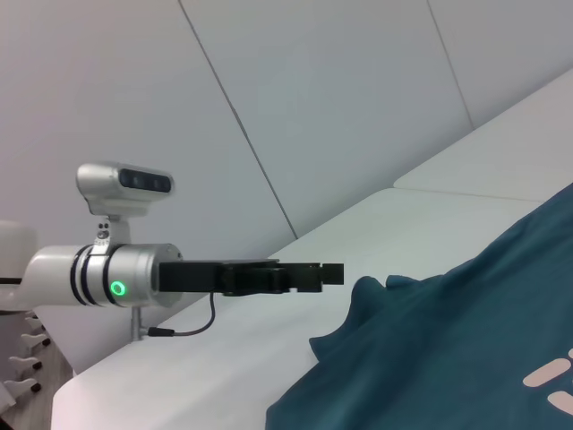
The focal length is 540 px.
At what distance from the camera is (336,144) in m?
0.92

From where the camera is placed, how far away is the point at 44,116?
29.48 inches

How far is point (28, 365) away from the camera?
9.868ft

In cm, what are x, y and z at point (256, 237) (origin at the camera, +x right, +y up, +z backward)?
(-5.9, -3.3, -89.8)

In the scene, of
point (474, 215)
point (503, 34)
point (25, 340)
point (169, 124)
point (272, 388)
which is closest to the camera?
point (272, 388)

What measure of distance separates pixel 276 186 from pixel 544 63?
566mm

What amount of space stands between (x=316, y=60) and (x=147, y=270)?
1.804ft

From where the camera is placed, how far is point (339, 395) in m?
0.43

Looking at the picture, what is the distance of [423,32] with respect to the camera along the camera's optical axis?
93.2cm

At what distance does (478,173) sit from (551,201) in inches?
7.85

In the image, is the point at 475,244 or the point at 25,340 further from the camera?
the point at 25,340

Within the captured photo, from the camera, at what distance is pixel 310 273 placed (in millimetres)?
445

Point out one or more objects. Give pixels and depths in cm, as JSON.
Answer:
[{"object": "pale wall", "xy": [313, 107], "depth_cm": 89.3}, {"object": "shirt", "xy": [448, 349], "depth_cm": 43.4}]

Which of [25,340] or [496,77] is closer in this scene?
[496,77]

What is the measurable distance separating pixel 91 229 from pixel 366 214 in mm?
408

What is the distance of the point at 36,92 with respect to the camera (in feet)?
2.43

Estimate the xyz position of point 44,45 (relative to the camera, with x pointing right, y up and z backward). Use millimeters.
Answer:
(-332, 232, -735)

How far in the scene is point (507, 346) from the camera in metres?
0.40
